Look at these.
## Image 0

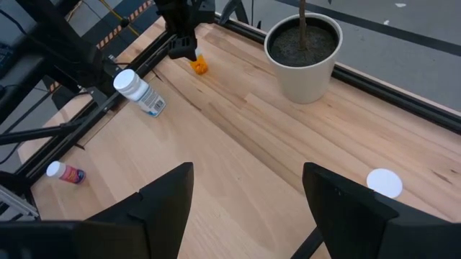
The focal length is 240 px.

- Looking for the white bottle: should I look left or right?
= left
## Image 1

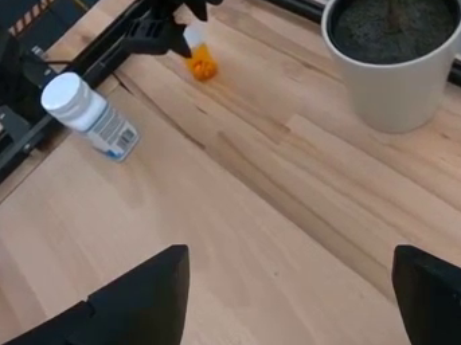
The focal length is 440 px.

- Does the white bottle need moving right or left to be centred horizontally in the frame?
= right
